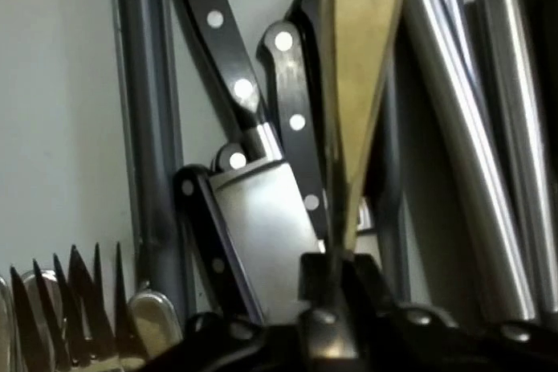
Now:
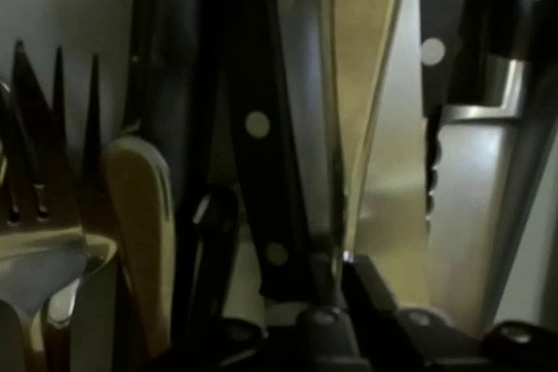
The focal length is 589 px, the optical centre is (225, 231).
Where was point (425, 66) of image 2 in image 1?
[309, 211]
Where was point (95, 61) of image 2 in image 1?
[114, 251]
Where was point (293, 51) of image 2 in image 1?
[232, 219]
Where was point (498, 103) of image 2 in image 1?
[357, 222]
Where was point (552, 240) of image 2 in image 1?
[430, 301]
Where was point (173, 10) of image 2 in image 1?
[158, 211]
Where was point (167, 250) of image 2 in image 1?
hidden
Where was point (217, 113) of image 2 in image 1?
[195, 266]
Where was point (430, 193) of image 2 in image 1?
hidden
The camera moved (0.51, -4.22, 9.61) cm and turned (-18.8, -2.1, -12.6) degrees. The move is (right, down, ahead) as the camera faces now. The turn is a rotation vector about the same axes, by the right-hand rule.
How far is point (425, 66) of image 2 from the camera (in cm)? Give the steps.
Match in image 1: (309, 211)
Lens distortion: small
Without the rotation = (309, 211) rotated by (18.8, 2.1, 12.6) degrees = (362, 32)
Disparity in x = 362 - 425 = -63 px
Pixels from centre = 362 - 225 = 137 px
Depth = (focal length · move right - pixels from centre · move ahead) / disparity = (589 · 0.51 - 137 · 9.61) / (-63) = (300.39 - 1316.57) / (-63) = -1016.18 / (-63) = 16.1 cm
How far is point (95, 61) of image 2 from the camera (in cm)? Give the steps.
Match in image 1: (114, 251)
Lens distortion: small
Without the rotation = (114, 251) rotated by (18.8, 2.1, 12.6) degrees = (151, 31)
Disparity in x = 151 - 95 = 56 px
Pixels from centre = 151 - 225 = -74 px
Depth = (focal length · move right - pixels from centre · move ahead) / disparity = (589 · 0.51 - (-74) · 9.61) / 56 = (300.39 - (-711.14)) / 56 = 1011.53 / 56 = 18.1 cm
